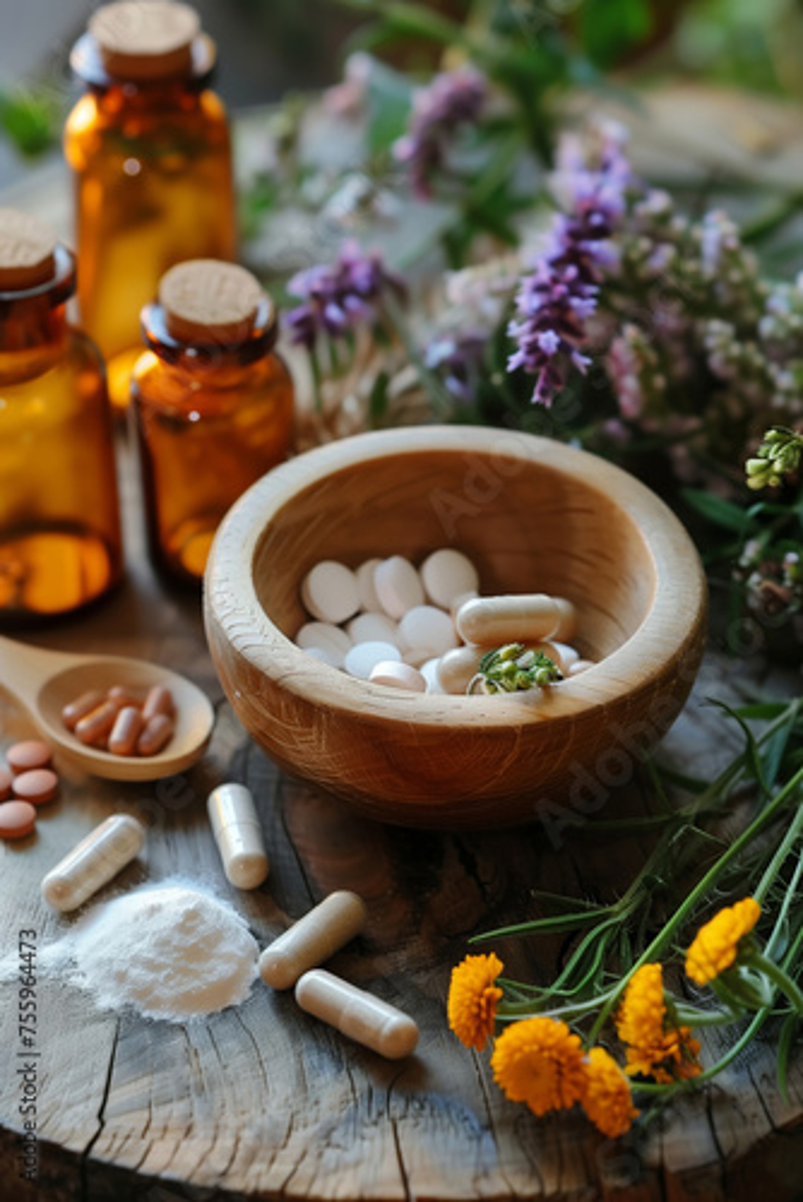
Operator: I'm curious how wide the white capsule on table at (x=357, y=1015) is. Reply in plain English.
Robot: It measures about 0.3 inches.
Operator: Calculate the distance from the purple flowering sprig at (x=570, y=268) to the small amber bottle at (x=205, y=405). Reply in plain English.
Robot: Straight line: 2.9 inches.
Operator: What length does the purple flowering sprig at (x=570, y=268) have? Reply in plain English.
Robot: I'd say 2.1 inches.
